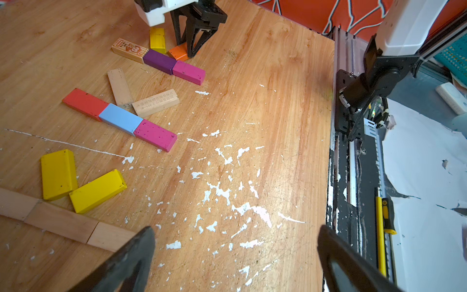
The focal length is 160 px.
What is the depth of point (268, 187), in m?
0.29
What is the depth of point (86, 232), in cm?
20.5
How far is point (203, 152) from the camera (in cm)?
29.0
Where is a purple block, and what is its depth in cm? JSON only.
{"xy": [154, 59], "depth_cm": 33.0}
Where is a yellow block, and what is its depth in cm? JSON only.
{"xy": [94, 193], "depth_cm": 22.1}
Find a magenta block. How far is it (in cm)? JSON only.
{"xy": [159, 137], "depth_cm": 26.8}
